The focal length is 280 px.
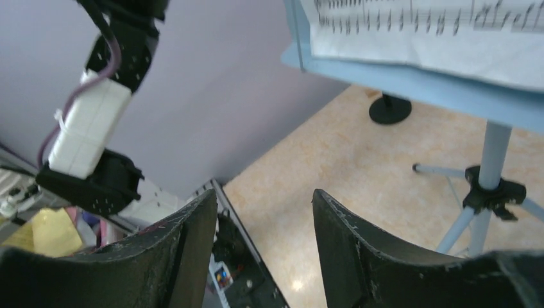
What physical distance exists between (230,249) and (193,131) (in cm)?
36.3

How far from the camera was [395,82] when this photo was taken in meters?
0.204

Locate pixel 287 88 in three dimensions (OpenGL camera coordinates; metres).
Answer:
(0.049, 0.215, -0.884)

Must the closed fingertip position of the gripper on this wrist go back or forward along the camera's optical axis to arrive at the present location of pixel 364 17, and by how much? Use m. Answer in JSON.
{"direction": "forward", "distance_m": 0.068}

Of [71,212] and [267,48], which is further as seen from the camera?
[71,212]

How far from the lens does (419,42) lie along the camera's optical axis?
18.3 cm

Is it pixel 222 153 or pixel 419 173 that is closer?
pixel 419 173

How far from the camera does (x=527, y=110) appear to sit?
0.472 feet

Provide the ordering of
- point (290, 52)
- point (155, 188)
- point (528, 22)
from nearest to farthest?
point (528, 22)
point (290, 52)
point (155, 188)

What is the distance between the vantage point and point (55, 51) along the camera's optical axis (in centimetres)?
57.4

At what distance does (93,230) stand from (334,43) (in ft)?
3.069

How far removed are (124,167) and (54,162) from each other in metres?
0.103

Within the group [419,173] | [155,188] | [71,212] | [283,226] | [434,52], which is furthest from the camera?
[71,212]

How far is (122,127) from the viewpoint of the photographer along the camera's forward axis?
2.317 ft

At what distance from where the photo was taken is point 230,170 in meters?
0.944

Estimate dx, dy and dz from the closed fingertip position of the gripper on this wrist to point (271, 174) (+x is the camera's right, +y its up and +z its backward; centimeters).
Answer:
(0.0, -3.5, -68.6)

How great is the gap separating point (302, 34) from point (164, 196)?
1.257 feet

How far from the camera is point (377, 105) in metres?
0.799

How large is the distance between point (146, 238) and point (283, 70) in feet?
2.678

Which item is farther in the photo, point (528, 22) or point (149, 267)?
point (528, 22)

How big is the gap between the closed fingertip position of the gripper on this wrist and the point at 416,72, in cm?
14.1

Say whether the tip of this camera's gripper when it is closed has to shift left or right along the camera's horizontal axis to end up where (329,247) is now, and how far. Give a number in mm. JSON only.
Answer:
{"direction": "right", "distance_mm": 26}

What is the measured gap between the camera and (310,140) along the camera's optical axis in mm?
850

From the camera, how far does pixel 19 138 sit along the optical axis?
0.627 metres

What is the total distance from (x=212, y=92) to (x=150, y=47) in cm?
46.0

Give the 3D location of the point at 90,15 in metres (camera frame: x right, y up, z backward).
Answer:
(-0.179, 0.138, -0.270)

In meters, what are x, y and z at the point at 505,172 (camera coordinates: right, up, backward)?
(0.472, -0.035, -0.556)
